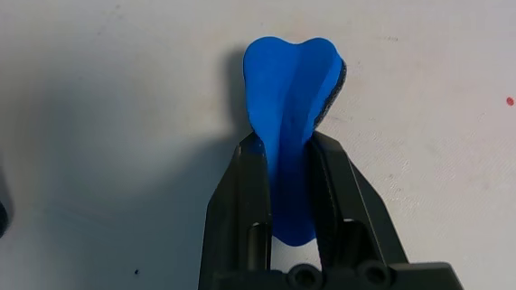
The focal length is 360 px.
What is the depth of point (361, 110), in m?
0.161
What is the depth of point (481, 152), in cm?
15.9
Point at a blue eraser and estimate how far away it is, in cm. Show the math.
Pixel: (291, 99)
Endpoints: (295, 43), (295, 246)
Size in the image = 246 - 43 = 203 px
True size ~ 7.5 cm
Depth = focal length * true size / size in the image = 360 * 7.5 / 203 = 13.3 cm
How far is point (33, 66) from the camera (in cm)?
15.6
